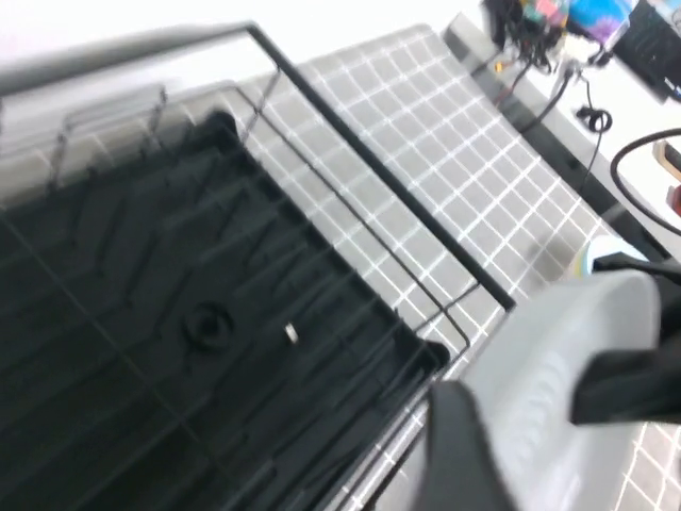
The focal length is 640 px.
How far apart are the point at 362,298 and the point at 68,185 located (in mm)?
282

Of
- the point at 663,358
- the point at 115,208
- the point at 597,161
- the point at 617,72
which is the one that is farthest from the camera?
the point at 617,72

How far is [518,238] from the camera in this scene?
2.724ft

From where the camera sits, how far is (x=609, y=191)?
0.98m

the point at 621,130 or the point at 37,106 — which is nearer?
the point at 37,106

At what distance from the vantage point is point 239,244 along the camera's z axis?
1.946ft

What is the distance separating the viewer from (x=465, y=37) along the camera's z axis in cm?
104.5

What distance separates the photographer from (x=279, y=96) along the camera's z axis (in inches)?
29.94

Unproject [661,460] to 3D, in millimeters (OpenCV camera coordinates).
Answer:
(356, 215, 709)

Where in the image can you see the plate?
[553,363]

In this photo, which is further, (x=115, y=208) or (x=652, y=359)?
(x=115, y=208)

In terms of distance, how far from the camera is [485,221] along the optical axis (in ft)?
2.68

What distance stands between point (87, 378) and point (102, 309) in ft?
0.20

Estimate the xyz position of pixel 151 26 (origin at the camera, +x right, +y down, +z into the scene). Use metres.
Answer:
(-0.137, -0.177, 0.481)

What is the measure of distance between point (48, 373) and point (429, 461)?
42.1 cm

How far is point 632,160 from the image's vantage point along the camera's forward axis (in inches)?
39.86

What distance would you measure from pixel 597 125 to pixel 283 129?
53.7 cm

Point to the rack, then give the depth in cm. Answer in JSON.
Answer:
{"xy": [214, 299], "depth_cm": 54.2}

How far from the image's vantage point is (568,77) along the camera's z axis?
1.02 m
